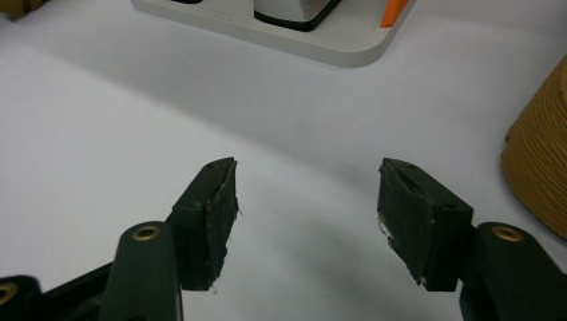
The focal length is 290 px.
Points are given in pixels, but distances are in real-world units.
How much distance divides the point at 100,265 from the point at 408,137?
16.6 cm

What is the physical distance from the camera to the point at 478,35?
18.2 cm

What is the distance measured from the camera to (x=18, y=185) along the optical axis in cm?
17.4

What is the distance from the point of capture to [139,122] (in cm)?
18.7

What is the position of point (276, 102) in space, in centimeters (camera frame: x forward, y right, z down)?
(17.8, -0.4, -3.6)

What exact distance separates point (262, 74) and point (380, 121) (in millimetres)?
83

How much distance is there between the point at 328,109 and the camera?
0.555ft

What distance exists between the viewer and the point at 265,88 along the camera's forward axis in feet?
0.607

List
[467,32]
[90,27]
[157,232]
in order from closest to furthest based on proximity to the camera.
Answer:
1. [157,232]
2. [467,32]
3. [90,27]

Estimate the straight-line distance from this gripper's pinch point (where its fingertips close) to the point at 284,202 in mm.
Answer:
34

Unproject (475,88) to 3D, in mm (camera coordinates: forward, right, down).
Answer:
(161, 108, -40)

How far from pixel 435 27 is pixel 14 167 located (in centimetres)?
28.7

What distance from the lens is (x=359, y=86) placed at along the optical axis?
17.4 centimetres

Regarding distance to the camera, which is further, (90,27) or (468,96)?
(90,27)

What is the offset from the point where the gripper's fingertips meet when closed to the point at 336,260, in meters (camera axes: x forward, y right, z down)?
(0.013, 0.014, 0.034)

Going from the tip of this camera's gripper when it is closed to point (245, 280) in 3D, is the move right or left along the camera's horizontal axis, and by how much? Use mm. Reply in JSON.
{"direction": "left", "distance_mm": 25}

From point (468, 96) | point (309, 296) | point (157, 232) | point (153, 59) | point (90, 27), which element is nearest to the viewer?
point (157, 232)

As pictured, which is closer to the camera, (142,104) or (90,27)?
(142,104)

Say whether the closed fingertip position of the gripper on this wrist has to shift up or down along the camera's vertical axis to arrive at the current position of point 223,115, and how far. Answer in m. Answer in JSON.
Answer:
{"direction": "up", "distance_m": 0.036}

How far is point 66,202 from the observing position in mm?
162

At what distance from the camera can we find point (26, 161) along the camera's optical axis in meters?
0.184

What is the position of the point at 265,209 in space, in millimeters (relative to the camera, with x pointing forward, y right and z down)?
(143, -8, 24)

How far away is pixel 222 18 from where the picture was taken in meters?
0.217

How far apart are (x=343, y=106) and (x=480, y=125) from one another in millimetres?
71

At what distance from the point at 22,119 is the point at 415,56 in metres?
0.273

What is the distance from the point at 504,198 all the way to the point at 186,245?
5.30 inches
